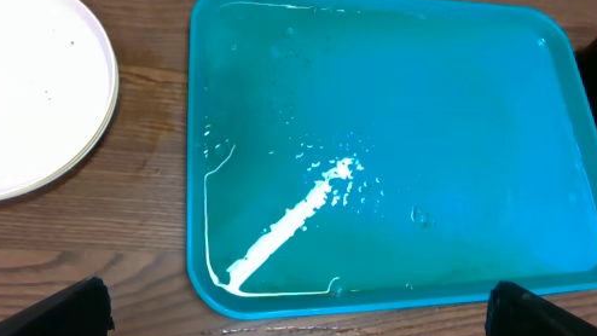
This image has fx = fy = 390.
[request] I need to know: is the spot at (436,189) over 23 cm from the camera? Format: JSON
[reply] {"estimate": true}
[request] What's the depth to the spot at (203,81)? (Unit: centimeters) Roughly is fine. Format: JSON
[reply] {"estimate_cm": 35}
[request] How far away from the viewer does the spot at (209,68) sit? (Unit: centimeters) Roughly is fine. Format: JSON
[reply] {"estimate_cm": 35}
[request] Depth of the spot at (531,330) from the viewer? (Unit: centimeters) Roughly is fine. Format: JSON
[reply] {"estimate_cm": 8}
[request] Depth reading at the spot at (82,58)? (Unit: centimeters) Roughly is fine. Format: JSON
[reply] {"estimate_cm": 32}
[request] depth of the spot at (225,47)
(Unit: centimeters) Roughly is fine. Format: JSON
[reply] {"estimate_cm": 36}
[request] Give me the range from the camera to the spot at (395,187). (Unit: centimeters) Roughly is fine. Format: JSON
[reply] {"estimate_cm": 36}
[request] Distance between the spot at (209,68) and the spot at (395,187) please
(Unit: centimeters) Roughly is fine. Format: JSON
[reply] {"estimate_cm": 20}
